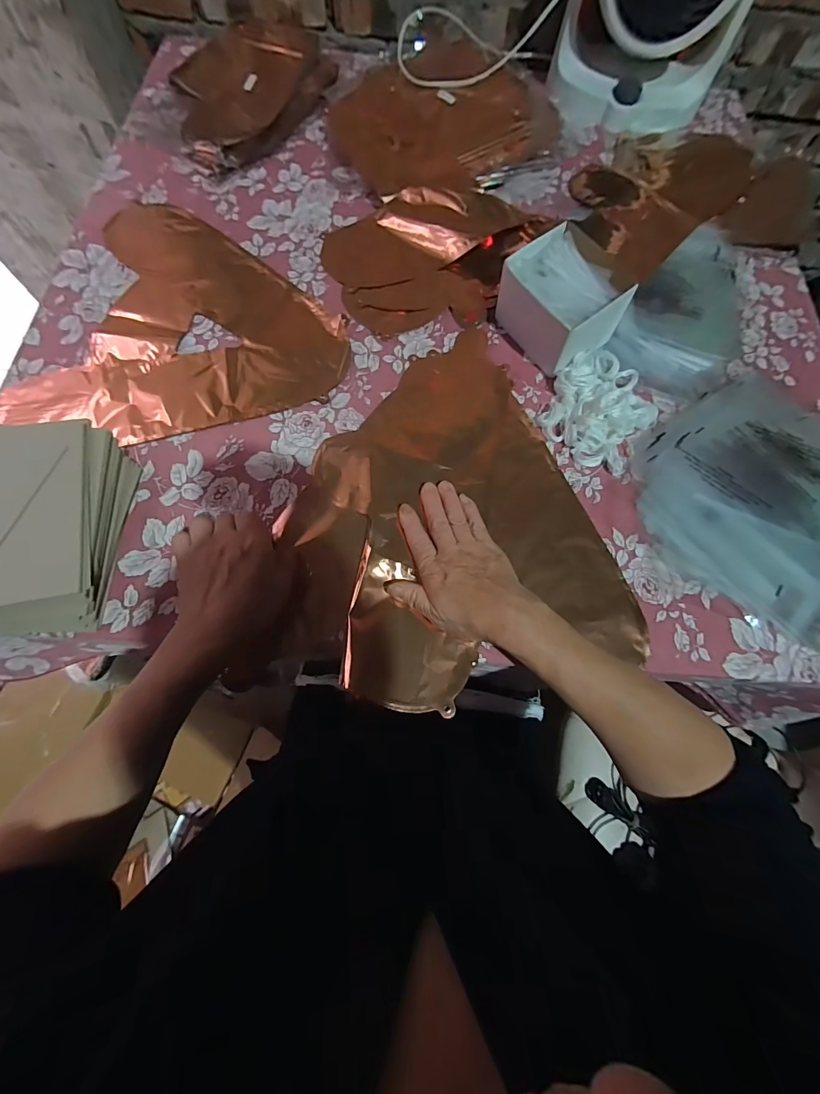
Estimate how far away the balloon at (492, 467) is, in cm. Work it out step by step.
Opposite edges: (457, 338), (646, 659)
Physical size ~ 39.5 cm
Size in pixels = sqrt((646 - 457)**2 + (659 - 338)**2) = 373 px
Focal length ~ 390 px
Depth = focal length * physical size / size in pixels = 390 * 39.5 / 373 = 41.3 cm
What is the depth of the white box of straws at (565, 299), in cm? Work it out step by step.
Opposite edges: (508, 258), (603, 345)
Physical size ~ 15.1 cm
Size in pixels = sqrt((603 - 508)**2 + (345 - 258)**2) = 129 px
Depth = focal length * physical size / size in pixels = 390 * 15.1 / 129 = 45.7 cm
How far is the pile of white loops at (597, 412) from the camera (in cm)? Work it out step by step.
Opposite edges: (636, 372), (576, 464)
Physical size ~ 12.5 cm
Size in pixels = sqrt((636 - 576)**2 + (464 - 372)**2) = 110 px
Depth = focal length * physical size / size in pixels = 390 * 12.5 / 110 = 44.3 cm
